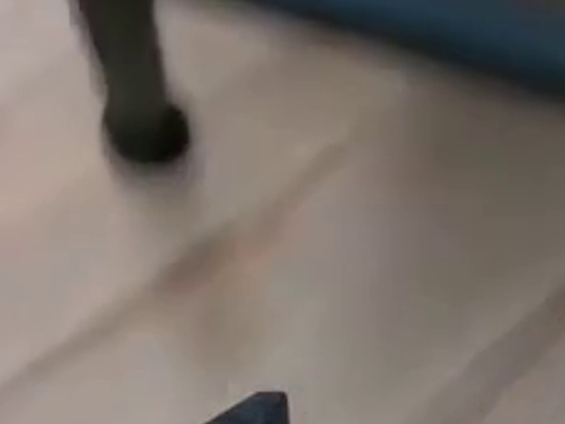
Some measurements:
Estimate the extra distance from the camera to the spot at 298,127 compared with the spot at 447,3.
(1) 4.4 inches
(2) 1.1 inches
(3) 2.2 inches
(1) 4.4 inches
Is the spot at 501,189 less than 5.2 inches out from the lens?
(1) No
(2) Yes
(1) No
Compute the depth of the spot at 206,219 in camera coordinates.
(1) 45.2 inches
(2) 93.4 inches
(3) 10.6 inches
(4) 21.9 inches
(3) 10.6 inches
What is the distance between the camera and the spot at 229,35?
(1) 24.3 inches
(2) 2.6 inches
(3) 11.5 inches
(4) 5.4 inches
(3) 11.5 inches
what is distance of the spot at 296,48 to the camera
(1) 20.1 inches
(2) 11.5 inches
(2) 11.5 inches
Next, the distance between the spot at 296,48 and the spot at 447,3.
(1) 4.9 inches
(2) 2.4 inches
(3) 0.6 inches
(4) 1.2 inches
(1) 4.9 inches
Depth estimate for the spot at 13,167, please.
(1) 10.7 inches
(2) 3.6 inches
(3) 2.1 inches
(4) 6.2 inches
(1) 10.7 inches
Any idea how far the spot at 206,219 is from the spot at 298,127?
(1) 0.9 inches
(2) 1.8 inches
(2) 1.8 inches
